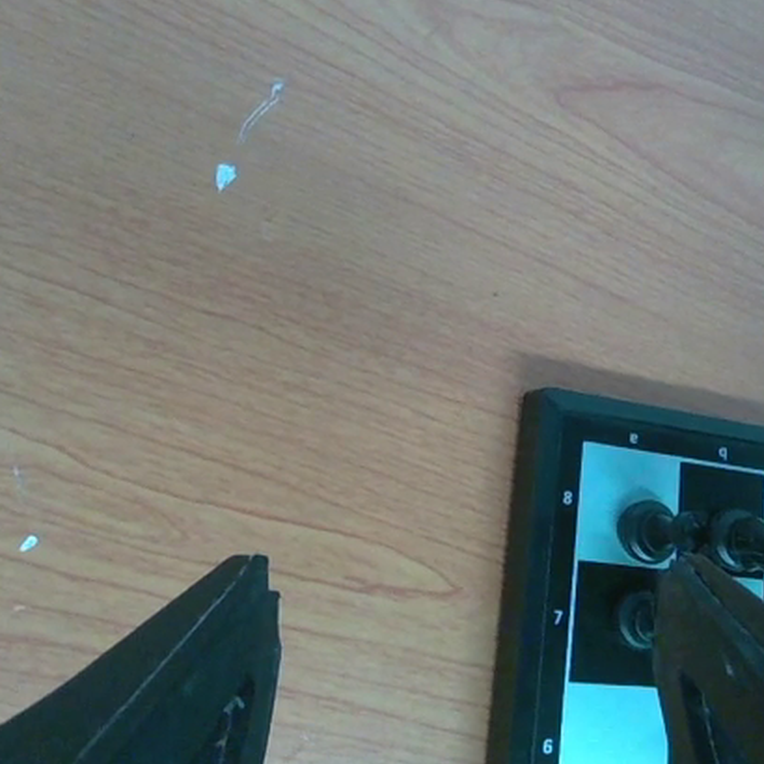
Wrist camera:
**Question:** Relative to where the hand is now, is the board at (578, 716) left or right?
**Answer:** right

**Question:** Along the approach direction, how far is the board at (578, 716) past the fingertips? (Unit: cm) A rough figure will do.
**Answer:** approx. 6 cm

